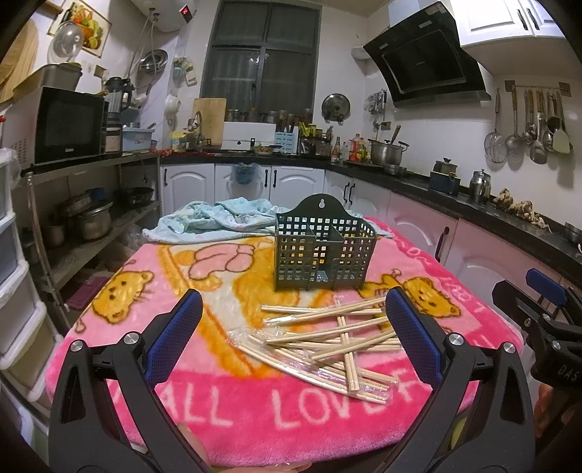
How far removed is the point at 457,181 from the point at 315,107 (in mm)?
1674

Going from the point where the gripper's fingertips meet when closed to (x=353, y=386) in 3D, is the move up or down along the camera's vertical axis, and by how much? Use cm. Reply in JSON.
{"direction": "down", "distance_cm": 13.0}

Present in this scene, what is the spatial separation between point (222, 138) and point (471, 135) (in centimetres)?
196.9

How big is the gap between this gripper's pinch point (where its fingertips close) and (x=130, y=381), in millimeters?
101

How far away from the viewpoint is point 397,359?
242mm

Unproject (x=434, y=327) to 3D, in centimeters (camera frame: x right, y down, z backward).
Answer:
(5.8, 3.9, -7.2)

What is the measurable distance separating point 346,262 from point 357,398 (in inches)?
9.37

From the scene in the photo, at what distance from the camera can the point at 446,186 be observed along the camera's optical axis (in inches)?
28.19

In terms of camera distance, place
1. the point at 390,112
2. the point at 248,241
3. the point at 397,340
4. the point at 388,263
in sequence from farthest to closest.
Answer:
the point at 390,112 > the point at 248,241 > the point at 388,263 > the point at 397,340

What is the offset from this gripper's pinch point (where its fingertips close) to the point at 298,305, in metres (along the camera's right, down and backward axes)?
(0.013, 0.085, -0.220)

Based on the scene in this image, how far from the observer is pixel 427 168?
1.257m

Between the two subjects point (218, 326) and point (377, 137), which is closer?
point (218, 326)

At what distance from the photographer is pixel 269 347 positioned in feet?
0.852

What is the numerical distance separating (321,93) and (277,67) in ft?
1.785

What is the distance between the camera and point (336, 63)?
5.948 feet

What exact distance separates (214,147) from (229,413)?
2077mm

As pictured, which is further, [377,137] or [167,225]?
[377,137]

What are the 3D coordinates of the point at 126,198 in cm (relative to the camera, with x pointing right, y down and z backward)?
(-107.8, -21.7, -116.6)

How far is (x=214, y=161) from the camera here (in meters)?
1.464

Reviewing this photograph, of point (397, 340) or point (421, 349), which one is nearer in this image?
point (421, 349)

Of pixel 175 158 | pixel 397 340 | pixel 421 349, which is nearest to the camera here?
pixel 421 349

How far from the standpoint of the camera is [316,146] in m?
1.987

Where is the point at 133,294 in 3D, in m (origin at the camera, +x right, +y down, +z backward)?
(-0.275, 0.109, -0.311)

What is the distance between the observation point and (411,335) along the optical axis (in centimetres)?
7.8

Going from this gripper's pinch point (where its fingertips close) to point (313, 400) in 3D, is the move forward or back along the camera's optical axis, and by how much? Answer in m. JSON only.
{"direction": "forward", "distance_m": 0.060}

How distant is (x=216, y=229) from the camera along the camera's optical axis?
611 millimetres

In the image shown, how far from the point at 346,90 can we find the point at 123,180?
220.3cm
